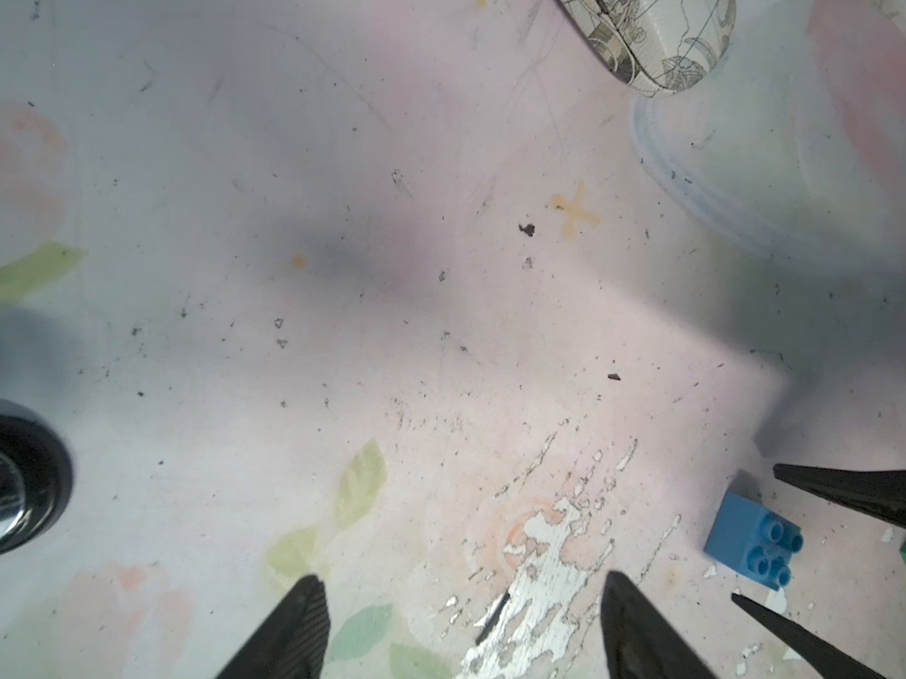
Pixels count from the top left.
You're trying to reach the map-printed case located at [644, 0]. Move left or right? Return JSON. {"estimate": "right"}
up or down, end-effector frame, gripper line to the map-printed case located at [644, 0], how far
In cm, please. Return JSON. Use signs: + is down. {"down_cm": -11.9}
What is the remaining forward travel for the fingers to reach the map-printed case located at [644, 0]? In cm, please. Return JSON. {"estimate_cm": 12.0}
